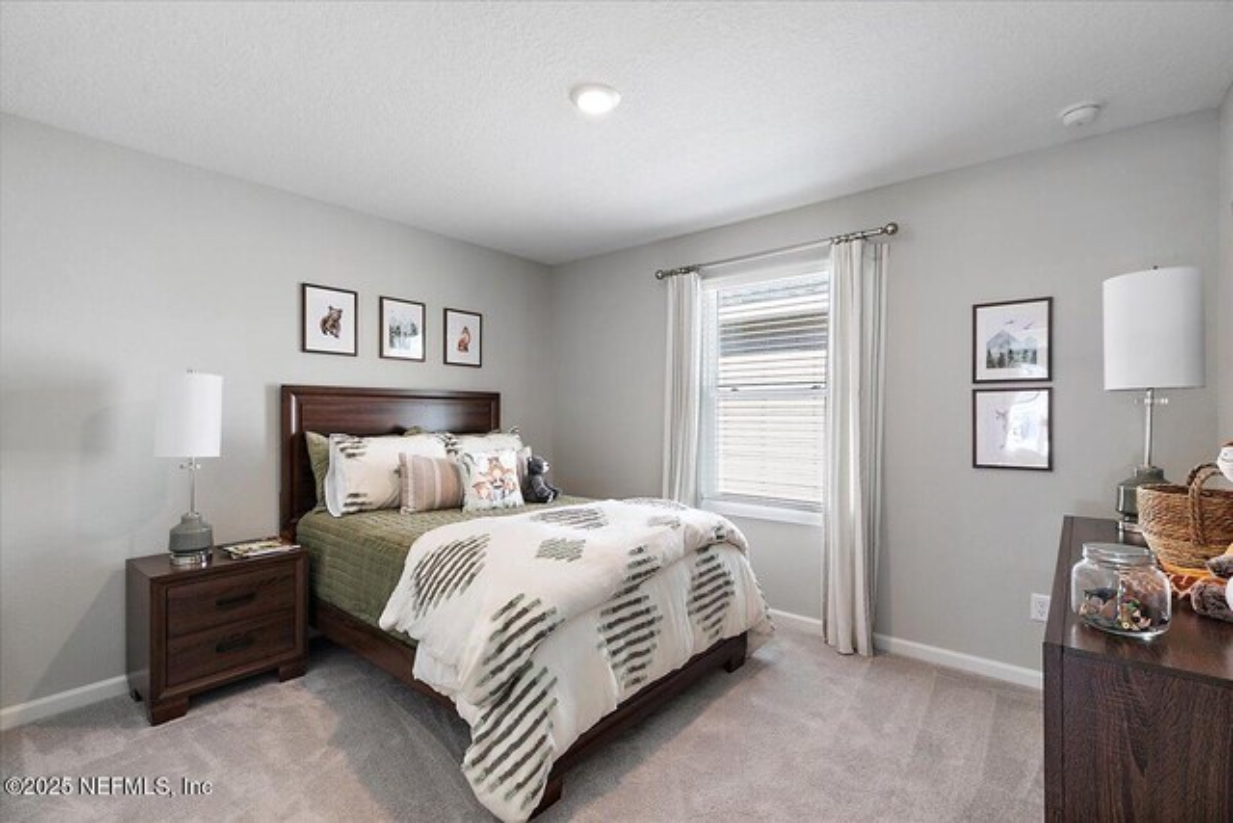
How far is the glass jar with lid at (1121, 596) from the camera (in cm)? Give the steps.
Opposite edges: (1069, 590), (1172, 590)
Physical size ≈ 18.7 cm
Size in the image = 1172 − 1069 = 103 px
Focal length ≈ 570 px
Depth = focal length × physical size ÷ size in the image = 570 × 18.7 ÷ 103 = 103.5 cm
